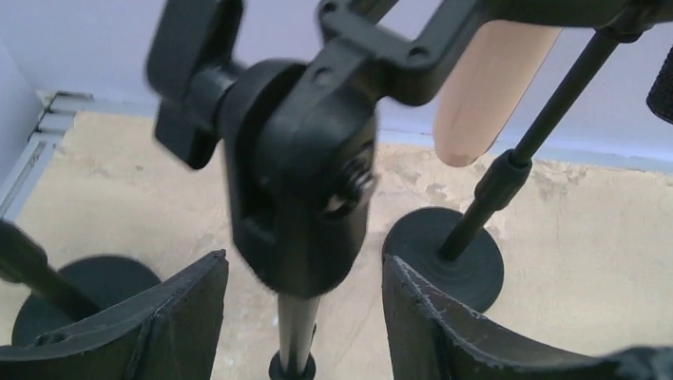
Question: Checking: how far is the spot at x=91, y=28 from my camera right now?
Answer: 396 millimeters

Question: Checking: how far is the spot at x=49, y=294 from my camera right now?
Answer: 250 millimeters

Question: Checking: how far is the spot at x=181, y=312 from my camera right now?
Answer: 101 millimeters

